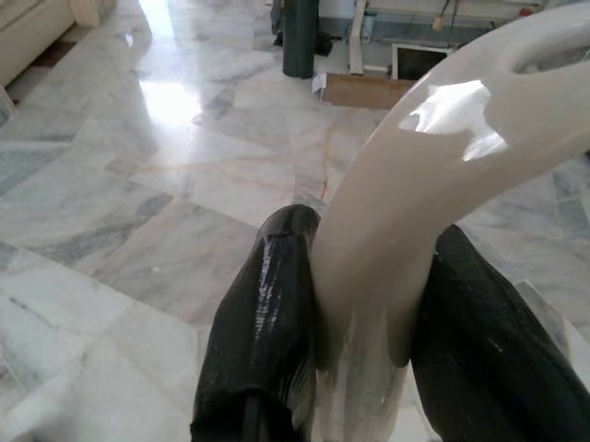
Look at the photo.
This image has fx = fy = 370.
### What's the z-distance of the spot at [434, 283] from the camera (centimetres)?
around 6.6 cm

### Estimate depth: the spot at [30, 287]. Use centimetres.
around 85.6 cm

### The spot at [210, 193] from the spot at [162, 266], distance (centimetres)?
around 26.0 cm

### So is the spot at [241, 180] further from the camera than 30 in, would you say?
yep

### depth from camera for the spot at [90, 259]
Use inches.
around 35.8 in

